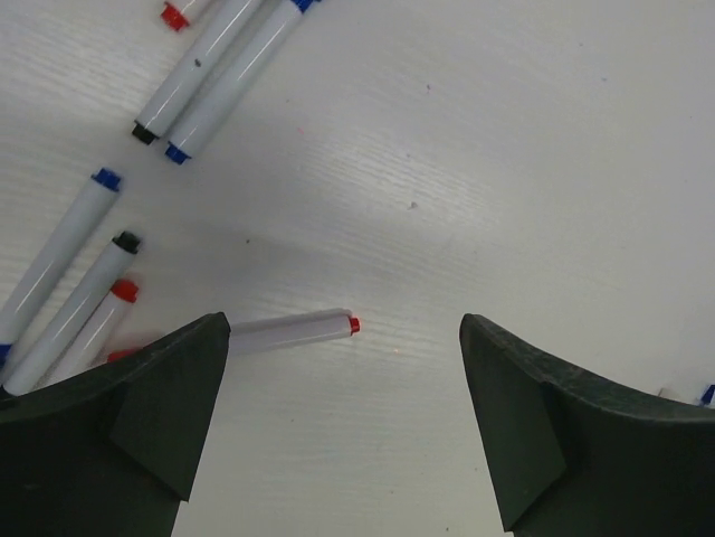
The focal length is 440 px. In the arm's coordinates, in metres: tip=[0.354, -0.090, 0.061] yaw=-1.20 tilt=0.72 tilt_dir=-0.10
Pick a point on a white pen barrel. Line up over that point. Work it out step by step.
White pen barrel: pixel (115, 260)
Going straight down, the gripper lands at: (305, 283)
Offset right in the image ≈ -0.072 m
Offset up in the image ≈ 0.018 m
Image right, in the arm's axes = (cos(yaw), sin(yaw)) = (cos(-1.20), sin(-1.20)) = (0.362, -0.932)
Image up, in the arm's axes = (-sin(yaw), cos(yaw)) = (0.932, 0.362)
Move = offset right × image right + offset up × image up = -0.072 × (0.362, -0.932) + 0.018 × (0.932, 0.362) = (-0.009, 0.074) m
New position = tip + move = (0.354, -0.090) + (-0.009, 0.074) = (0.345, -0.016) m
Length of the move = √((-0.009)² + 0.074²) = 0.075 m
Already lined up (within 0.02 m)? 0.075 ≥ 0.02, so no
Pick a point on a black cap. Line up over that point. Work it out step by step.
Black cap: pixel (140, 133)
Going straight down, the gripper lands at: (305, 283)
Offset right in the image ≈ -0.059 m
Offset up in the image ≈ 0.063 m
Image right, in the arm's axes = (cos(yaw), sin(yaw)) = (cos(-1.20), sin(-1.20)) = (0.362, -0.932)
Image up, in the arm's axes = (-sin(yaw), cos(yaw)) = (0.932, 0.362)
Move = offset right × image right + offset up × image up = -0.059 × (0.362, -0.932) + 0.063 × (0.932, 0.362) = (0.037, 0.078) m
New position = tip + move = (0.354, -0.090) + (0.037, 0.078) = (0.391, -0.012) m
Length of the move = √(0.037² + 0.078²) = 0.086 m
Already lined up (within 0.02 m)? 0.086 ≥ 0.02, so no
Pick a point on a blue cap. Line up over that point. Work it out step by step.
Blue cap: pixel (105, 176)
Going straight down, the gripper lands at: (305, 283)
Offset right in the image ≈ -0.071 m
Offset up in the image ≈ 0.048 m
Image right, in the arm's axes = (cos(yaw), sin(yaw)) = (cos(-1.20), sin(-1.20)) = (0.362, -0.932)
Image up, in the arm's axes = (-sin(yaw), cos(yaw)) = (0.932, 0.362)
Move = offset right × image right + offset up × image up = -0.071 × (0.362, -0.932) + 0.048 × (0.932, 0.362) = (0.019, 0.084) m
New position = tip + move = (0.354, -0.090) + (0.019, 0.084) = (0.373, -0.006) m
Length of the move = √(0.019² + 0.084²) = 0.086 m
Already lined up (within 0.02 m)? 0.086 ≥ 0.02, so no
